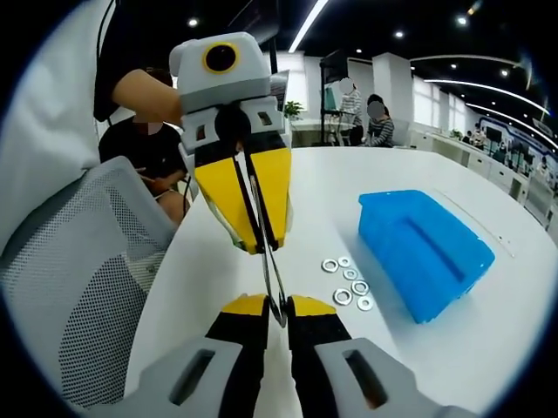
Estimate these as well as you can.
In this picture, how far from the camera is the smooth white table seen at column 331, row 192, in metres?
Close to 0.344 metres.
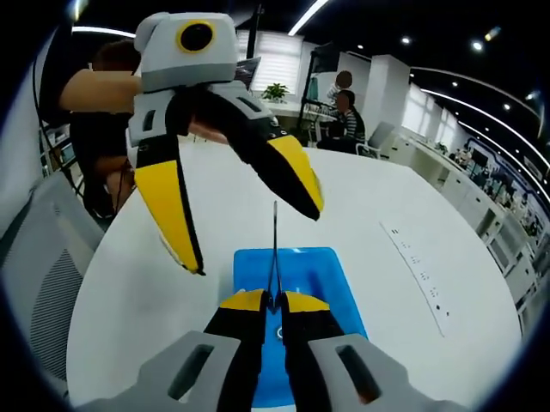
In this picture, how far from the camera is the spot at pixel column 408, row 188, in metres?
Close to 0.566 metres.
